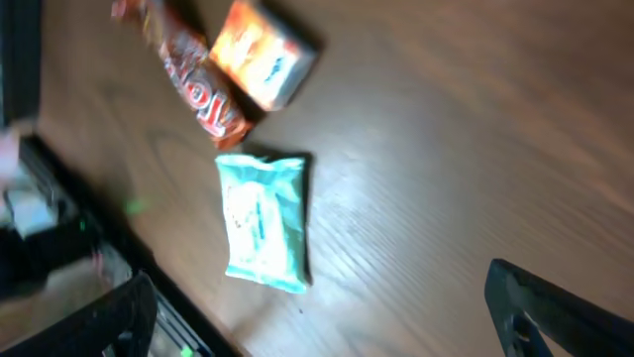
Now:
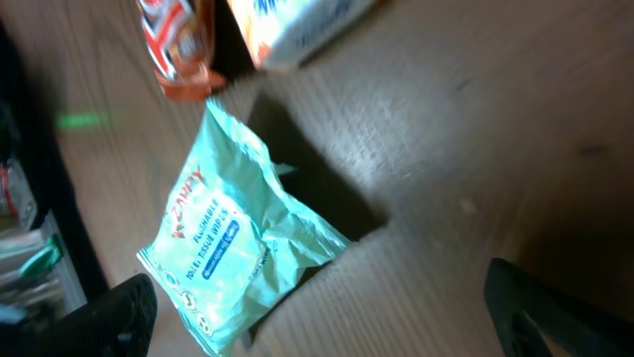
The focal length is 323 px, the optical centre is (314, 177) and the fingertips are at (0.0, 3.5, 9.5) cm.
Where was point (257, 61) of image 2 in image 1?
[269, 108]
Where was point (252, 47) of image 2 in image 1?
[265, 102]
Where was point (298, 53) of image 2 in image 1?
[284, 99]
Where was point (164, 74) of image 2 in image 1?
[217, 135]
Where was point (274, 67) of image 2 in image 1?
[276, 109]
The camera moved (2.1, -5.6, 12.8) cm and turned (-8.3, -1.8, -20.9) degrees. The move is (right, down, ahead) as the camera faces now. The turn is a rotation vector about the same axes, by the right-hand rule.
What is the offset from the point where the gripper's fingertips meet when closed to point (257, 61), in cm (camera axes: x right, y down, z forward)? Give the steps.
Same point in image 1: (269, 108)
Lens distortion: small
With the camera's turn undone = (269, 108) rotated by (8.3, 1.8, 20.9) degrees = (315, 48)
Parallax in x = 315 - 257 = 58 px
Pixels from centre = 315 - 314 = 1 px
Depth = (focal length × move right - pixels from centre × move ahead) / parallax = (323 × 2.1 - 1 × 12.8) / 58 = (678.3 - 12.8) / 58 = 665.5 / 58 = 11.5 cm
Right of the camera = (x - centre x) × depth / focal length = (257 - 314) × 11.5 / 323 = -2.0 cm
Down from the camera = (y - centre y) × depth / focal length = (61 - 177) × 11.5 / 323 = -4.1 cm
Offset = (right, down, depth) - fingertips = (-2.0, -4.1, 11.5) - (0.0, 3.5, 9.5) = (-2.0, -7.6, 2.0) cm
Between the fingers? no
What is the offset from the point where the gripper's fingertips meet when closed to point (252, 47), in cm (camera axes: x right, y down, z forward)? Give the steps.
Same point in image 1: (265, 102)
Lens distortion: small
With the camera's turn undone = (265, 102) rotated by (8.3, 1.8, 20.9) degrees = (313, 40)
Parallax in x = 313 - 252 = 61 px
Pixels from centre = 313 - 314 = -1 px
Depth = (focal length × move right - pixels from centre × move ahead) / parallax = (323 × 2.1 - (-1) × 12.8) / 61 = (678.3 - (-12.8)) / 61 = 691.1 / 61 = 11.3 cm
Right of the camera = (x - centre x) × depth / focal length = (252 - 314) × 11.3 / 323 = -2.2 cm
Down from the camera = (y - centre y) × depth / focal length = (47 - 177) × 11.3 / 323 = -4.5 cm
Offset = (right, down, depth) - fingertips = (-2.2, -4.5, 11.3) - (0.0, 3.5, 9.5) = (-2.2, -8.0, 1.8) cm
Between the fingers? no
